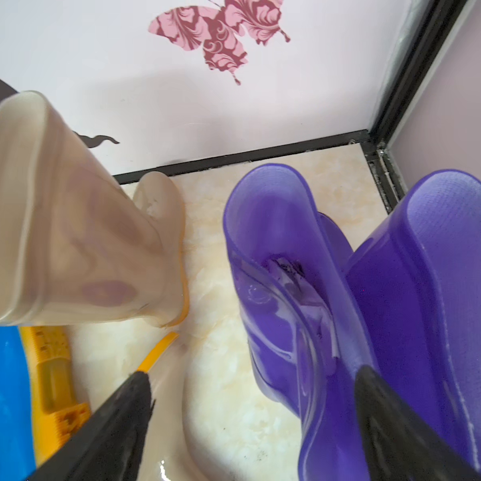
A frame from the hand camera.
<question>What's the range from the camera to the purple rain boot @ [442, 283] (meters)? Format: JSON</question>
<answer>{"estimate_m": 0.134}</answer>
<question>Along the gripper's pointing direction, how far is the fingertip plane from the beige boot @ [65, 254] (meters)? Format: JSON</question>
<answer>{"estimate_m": 0.089}</answer>
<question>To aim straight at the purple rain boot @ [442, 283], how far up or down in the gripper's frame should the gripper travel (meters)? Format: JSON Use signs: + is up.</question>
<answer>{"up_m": 0.006}</answer>
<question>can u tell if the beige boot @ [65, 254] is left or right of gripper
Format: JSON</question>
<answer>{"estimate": "left"}</answer>
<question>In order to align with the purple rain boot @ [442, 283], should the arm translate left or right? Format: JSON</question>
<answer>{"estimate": "right"}</answer>
